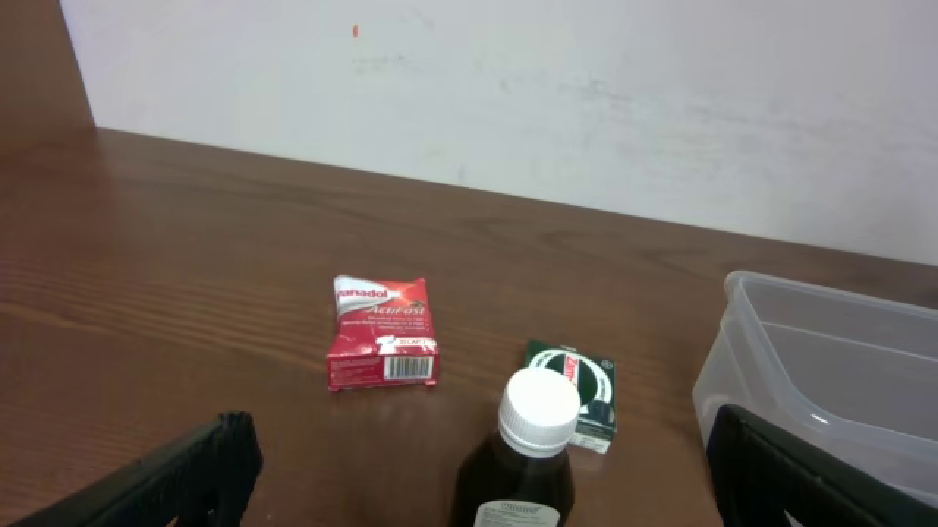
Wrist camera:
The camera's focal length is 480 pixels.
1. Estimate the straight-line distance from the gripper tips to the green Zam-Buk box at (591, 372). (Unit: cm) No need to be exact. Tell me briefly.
Close to 24 cm.
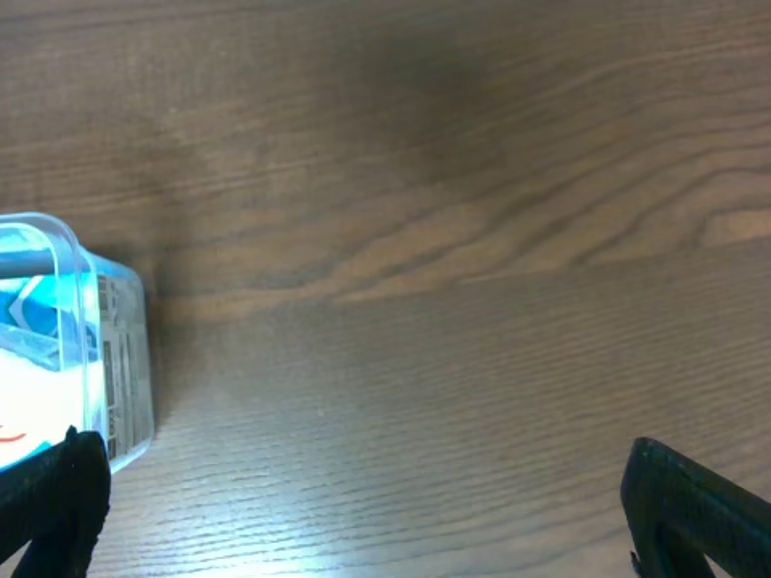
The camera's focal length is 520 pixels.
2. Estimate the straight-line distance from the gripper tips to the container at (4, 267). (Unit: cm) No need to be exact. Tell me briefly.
Close to 26 cm.
